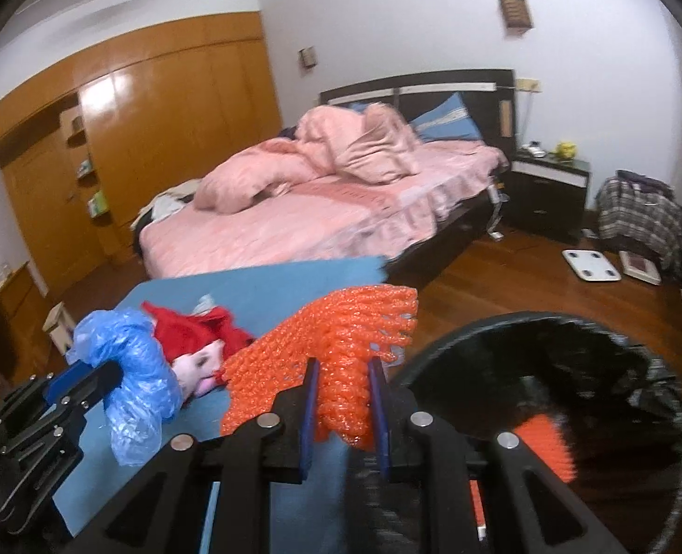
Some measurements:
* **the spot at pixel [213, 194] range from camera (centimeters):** 106
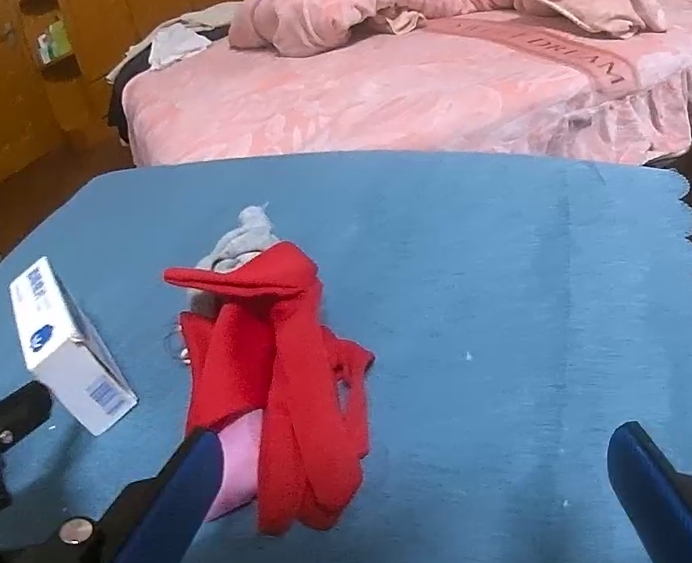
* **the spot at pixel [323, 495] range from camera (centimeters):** 14
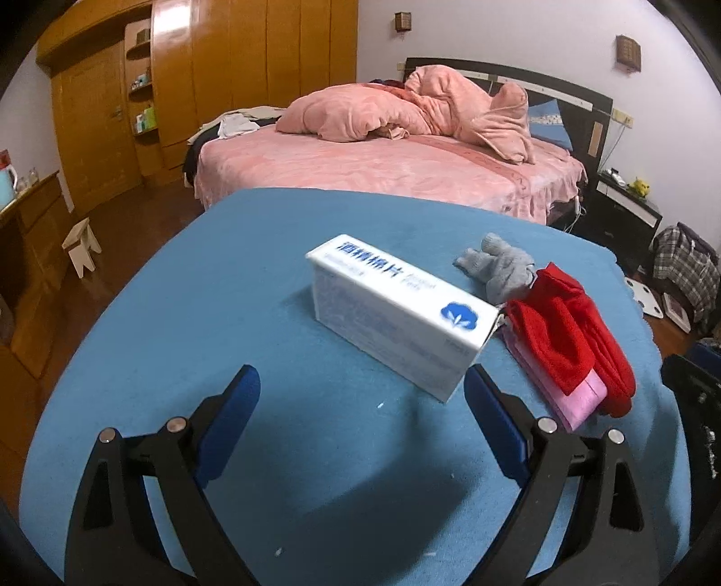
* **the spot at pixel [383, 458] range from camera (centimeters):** 12
